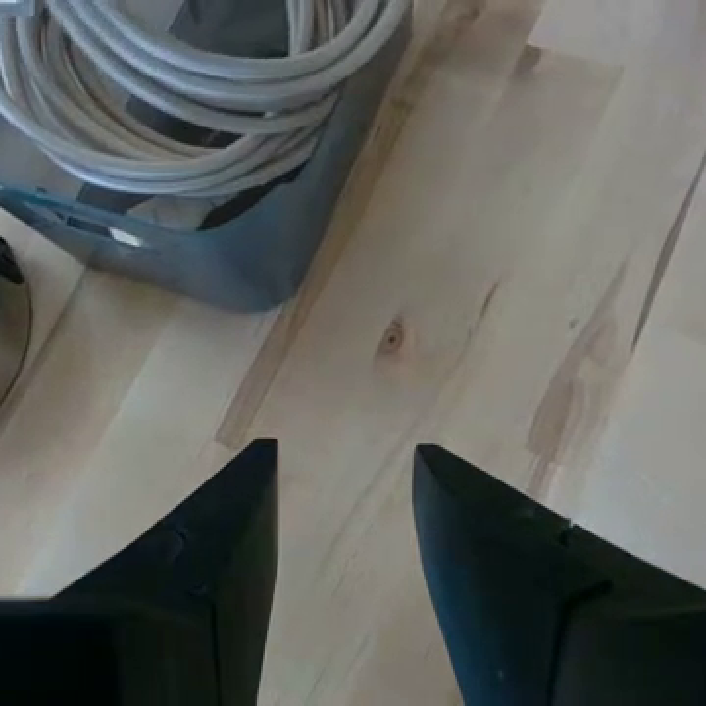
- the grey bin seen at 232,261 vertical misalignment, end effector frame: Up: 10 millimetres.
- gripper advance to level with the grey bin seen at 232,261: 130 millimetres.
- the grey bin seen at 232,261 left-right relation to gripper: Left.
